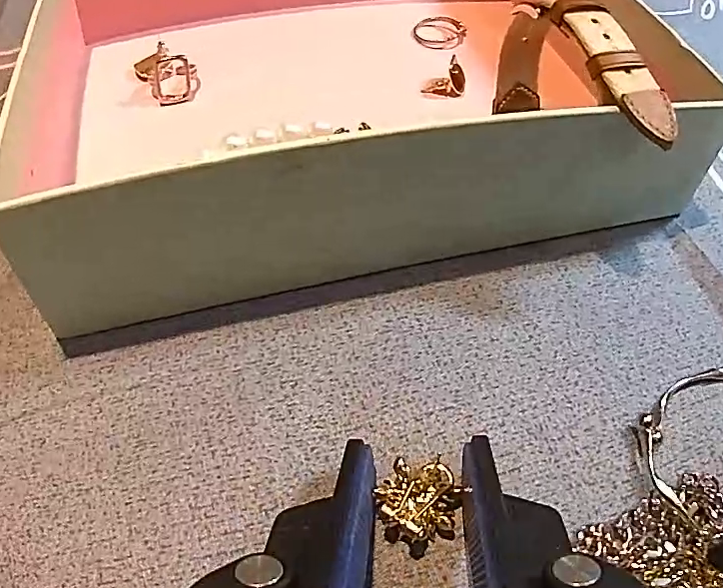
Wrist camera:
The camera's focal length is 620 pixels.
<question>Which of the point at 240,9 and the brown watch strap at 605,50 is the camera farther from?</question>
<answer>the point at 240,9</answer>
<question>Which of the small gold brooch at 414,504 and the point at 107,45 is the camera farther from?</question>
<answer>the point at 107,45</answer>
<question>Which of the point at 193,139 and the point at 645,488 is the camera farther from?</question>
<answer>the point at 193,139</answer>
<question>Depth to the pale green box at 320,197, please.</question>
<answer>135 mm</answer>
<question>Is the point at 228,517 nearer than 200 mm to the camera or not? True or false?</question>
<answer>true</answer>
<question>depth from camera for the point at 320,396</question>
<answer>140 mm</answer>
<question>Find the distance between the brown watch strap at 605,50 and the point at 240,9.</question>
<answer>162 mm</answer>
